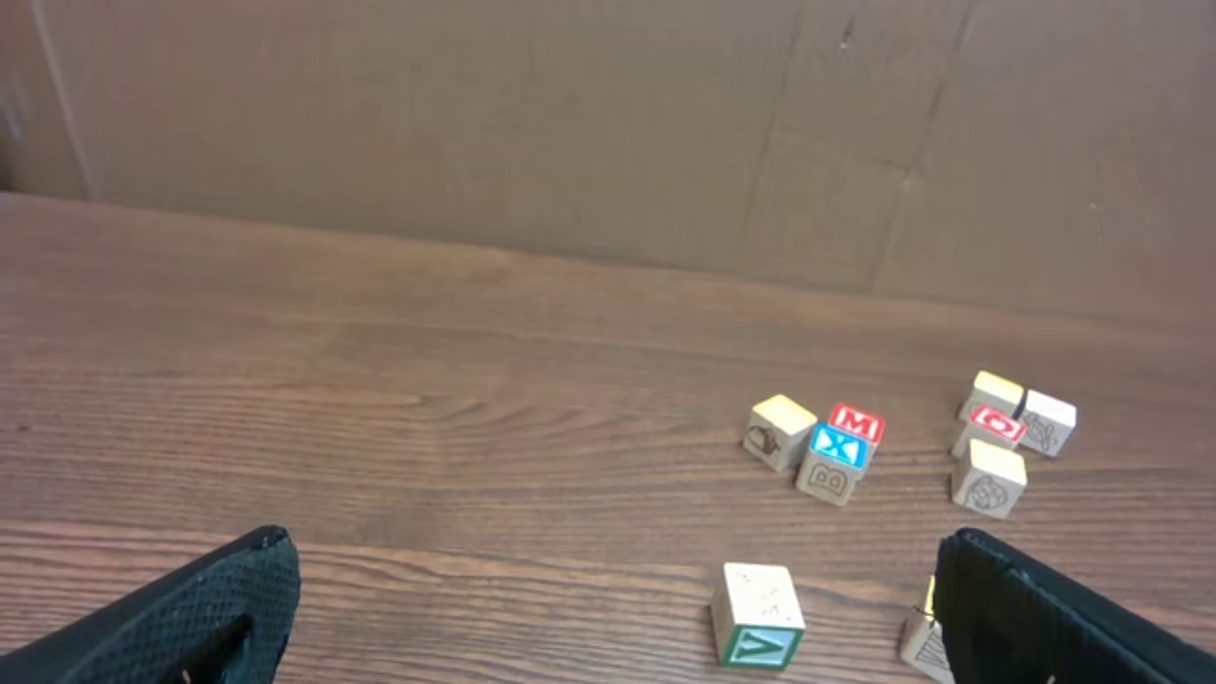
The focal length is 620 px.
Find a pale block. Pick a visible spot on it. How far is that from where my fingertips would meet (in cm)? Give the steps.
Where the fingertips would meet: pixel (604, 561), depth ≈ 9.5 cm
Pale block: pixel (783, 420), depth ≈ 36.7 cm
Ahead = object depth - fingertip depth = 36.7 - 9.5 = 27.2 cm
Right of the fingertips ≈ 10.4 cm
Down from the fingertips ≈ 1.2 cm
Distance = √(ahead² + right² + down²) = √(27.2² + 10.4² + 1.2²) = 29.1 cm
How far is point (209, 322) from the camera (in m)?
0.428
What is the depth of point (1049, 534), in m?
0.358
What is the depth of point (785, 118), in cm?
56.0
